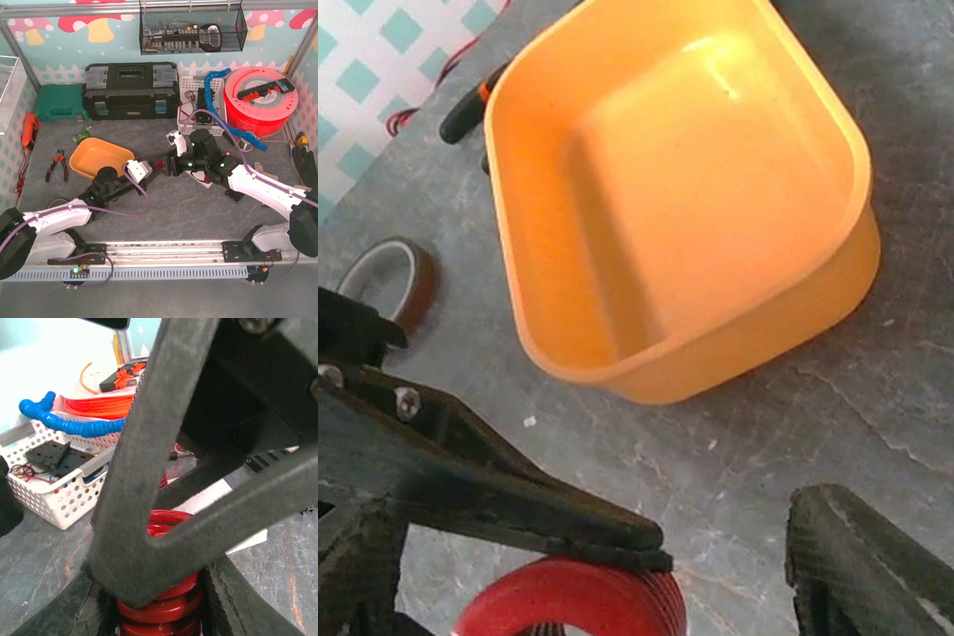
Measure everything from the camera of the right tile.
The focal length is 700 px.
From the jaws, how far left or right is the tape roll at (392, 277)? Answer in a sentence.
The left/right displacement of the tape roll at (392, 277) relative to the tool tip is 13.2 cm to the left.

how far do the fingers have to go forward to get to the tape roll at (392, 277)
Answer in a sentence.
Along the tool axis, the tape roll at (392, 277) sits beyond the tool tip by 37.3 cm.

